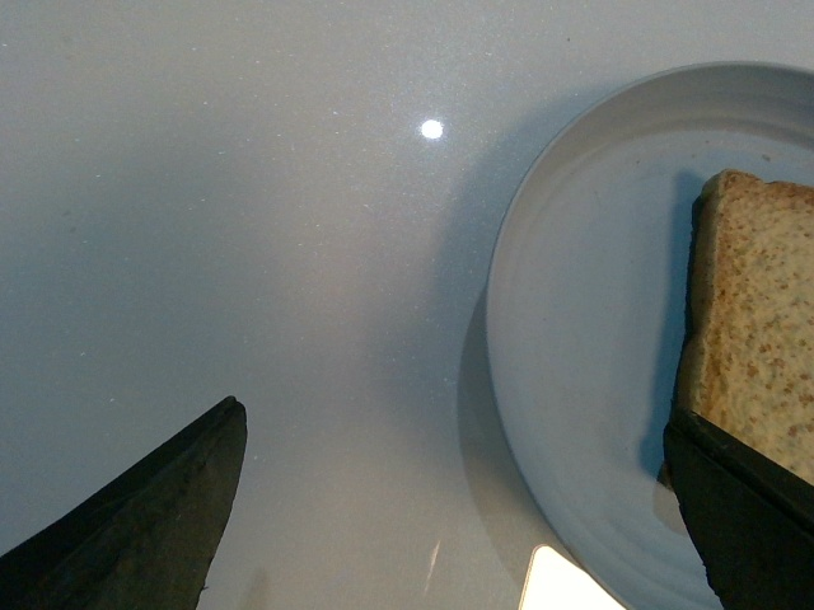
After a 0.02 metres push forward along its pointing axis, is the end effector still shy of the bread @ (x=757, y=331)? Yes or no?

yes

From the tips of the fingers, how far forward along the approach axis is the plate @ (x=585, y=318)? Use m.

0.078

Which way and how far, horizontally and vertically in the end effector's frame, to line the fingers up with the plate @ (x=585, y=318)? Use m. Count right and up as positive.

[0.056, -0.023]

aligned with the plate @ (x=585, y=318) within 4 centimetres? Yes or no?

no

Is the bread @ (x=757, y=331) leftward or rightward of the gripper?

right

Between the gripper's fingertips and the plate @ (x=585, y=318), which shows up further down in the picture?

the gripper's fingertips

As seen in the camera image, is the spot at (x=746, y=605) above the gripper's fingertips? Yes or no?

no

